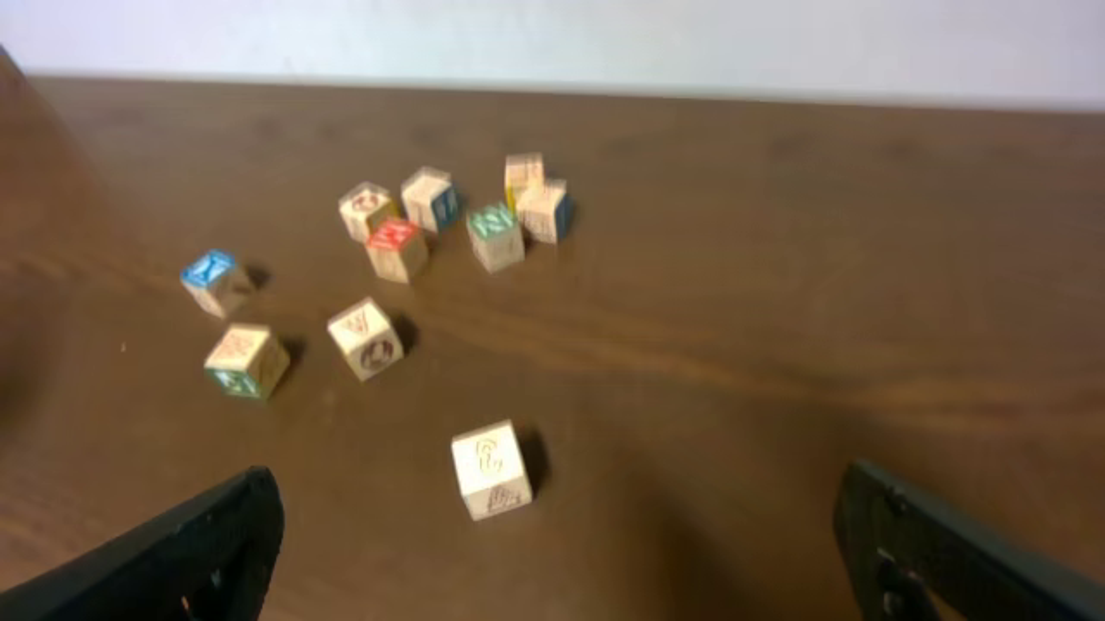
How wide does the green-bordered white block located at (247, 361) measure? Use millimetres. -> 41 millimetres
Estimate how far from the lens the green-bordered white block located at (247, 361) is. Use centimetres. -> 32.5 centimetres
